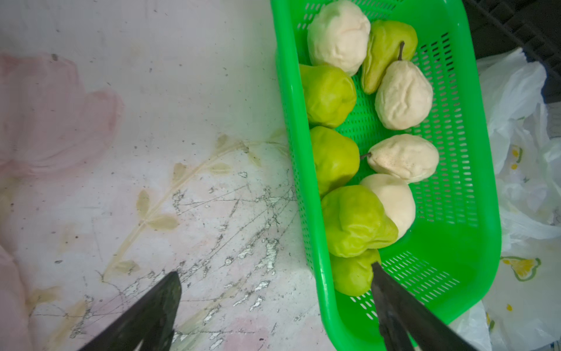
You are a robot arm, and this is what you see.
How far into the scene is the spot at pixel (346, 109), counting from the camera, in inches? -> Approx. 9.1 in
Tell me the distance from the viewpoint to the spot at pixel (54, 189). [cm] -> Approx. 18.0 cm
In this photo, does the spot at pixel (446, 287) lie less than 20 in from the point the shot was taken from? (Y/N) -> Y
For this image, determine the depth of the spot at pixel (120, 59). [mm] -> Approx. 203 mm
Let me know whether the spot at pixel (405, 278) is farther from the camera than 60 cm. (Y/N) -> N
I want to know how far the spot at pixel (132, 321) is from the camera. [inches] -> Approx. 2.6 in
